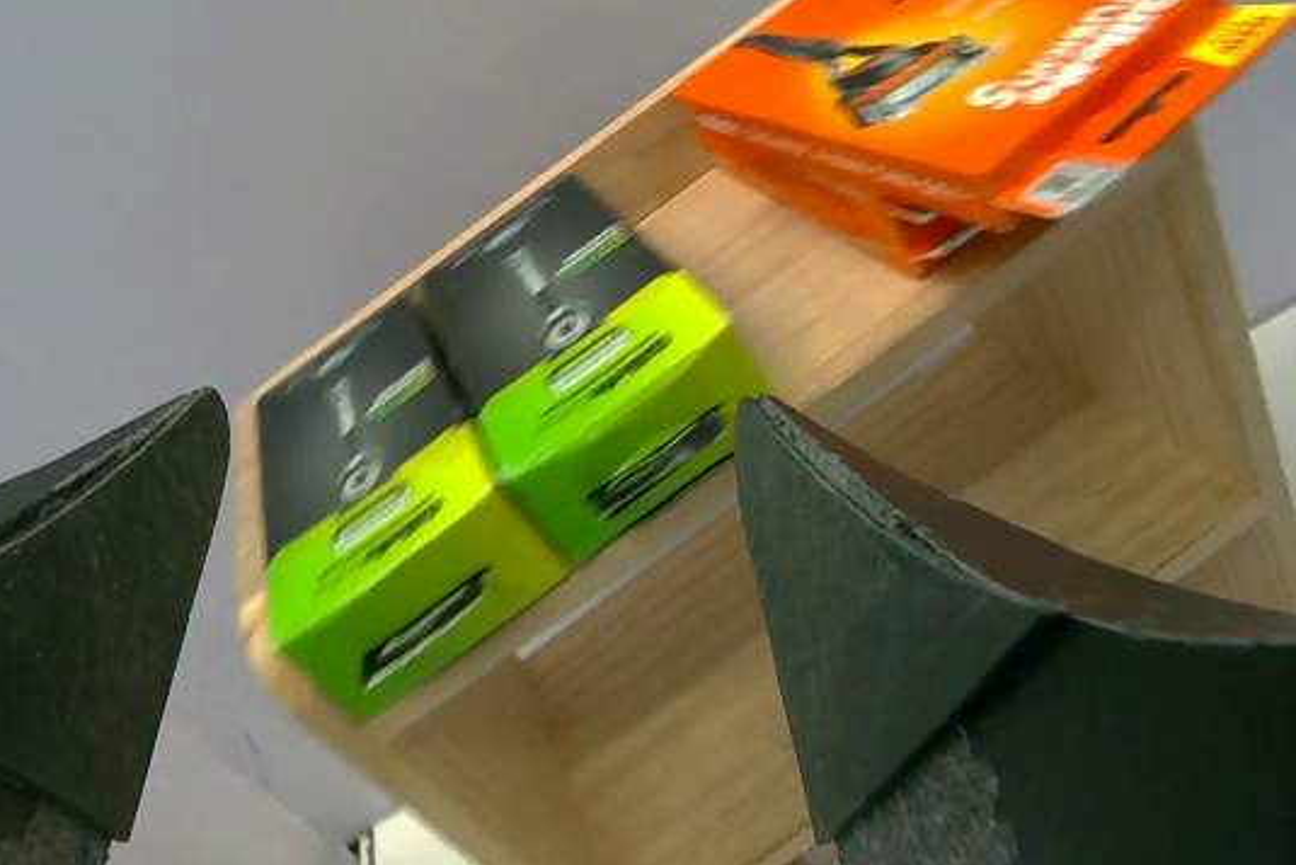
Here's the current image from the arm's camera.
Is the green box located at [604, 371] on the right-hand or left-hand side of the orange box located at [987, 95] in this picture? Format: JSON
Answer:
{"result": "left"}
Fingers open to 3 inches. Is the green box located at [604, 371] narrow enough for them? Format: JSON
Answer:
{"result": false}
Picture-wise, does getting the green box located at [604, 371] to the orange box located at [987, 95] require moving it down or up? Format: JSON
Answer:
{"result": "up"}
